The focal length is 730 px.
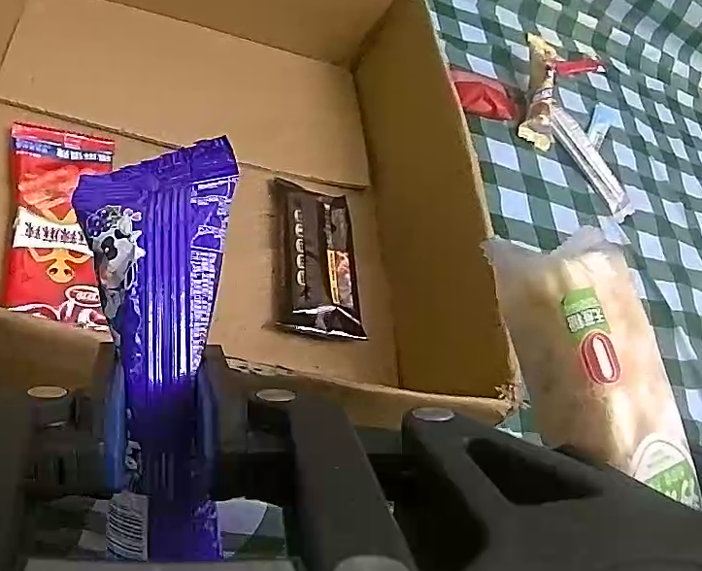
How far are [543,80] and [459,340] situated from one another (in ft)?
1.31

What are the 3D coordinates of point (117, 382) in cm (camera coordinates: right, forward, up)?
(-3.9, 11.9, -1.7)

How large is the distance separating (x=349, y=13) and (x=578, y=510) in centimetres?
50.2

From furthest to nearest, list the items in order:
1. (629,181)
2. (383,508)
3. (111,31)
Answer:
1. (629,181)
2. (111,31)
3. (383,508)

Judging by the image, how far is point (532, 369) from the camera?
8.11 inches

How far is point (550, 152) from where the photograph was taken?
0.68m

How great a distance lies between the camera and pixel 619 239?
0.66 m

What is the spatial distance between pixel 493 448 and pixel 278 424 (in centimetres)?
3.1

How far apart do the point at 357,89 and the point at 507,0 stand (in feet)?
1.14

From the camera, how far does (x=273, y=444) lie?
0.330 feet

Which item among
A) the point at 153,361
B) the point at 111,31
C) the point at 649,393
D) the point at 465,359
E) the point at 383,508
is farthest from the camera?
the point at 111,31

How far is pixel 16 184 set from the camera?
1.202 feet

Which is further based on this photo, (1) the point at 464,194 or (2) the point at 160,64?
(2) the point at 160,64

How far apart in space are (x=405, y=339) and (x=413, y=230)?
67mm

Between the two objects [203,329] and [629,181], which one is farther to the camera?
[629,181]

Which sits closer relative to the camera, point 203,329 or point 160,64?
point 203,329

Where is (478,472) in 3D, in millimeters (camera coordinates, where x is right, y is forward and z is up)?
(16, 86, -23)

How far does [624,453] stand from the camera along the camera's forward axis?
0.18 metres

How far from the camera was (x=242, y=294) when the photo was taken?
0.42 m

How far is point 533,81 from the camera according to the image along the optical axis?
694mm

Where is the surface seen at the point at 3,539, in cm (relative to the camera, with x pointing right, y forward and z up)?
(-3.2, 6.1, -2.6)

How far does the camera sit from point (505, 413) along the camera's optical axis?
1.071 ft

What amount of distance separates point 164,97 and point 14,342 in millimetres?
266
